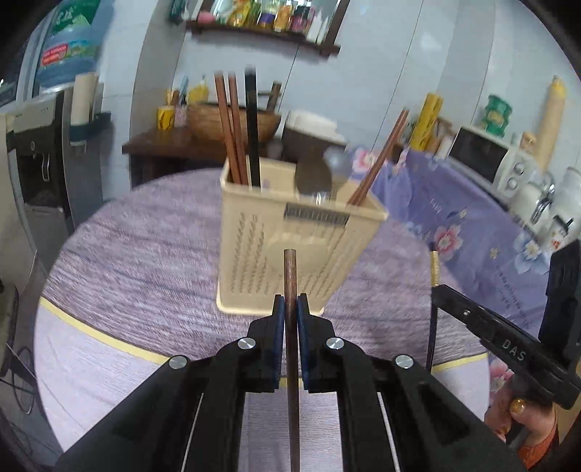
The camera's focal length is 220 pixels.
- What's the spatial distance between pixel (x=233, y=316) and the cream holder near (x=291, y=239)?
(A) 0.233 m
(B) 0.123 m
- (B)
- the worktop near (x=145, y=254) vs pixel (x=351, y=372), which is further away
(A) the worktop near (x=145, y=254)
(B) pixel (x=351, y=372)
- (A)
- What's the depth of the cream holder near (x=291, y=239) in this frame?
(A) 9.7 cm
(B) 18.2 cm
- (B)
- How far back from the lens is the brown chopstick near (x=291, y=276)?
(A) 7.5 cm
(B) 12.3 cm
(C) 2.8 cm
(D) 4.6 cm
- (B)
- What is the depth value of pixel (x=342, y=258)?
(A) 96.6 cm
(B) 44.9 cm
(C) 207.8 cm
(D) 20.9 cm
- (D)
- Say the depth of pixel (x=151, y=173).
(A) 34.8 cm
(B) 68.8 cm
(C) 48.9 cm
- (B)
